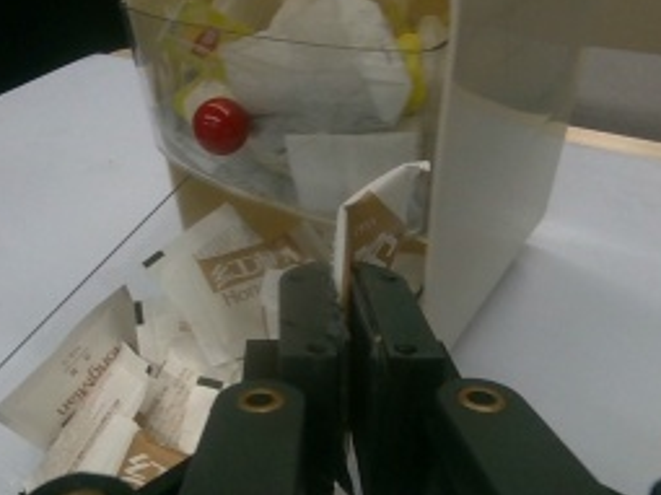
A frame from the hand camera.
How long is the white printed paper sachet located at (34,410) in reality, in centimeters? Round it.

6 cm

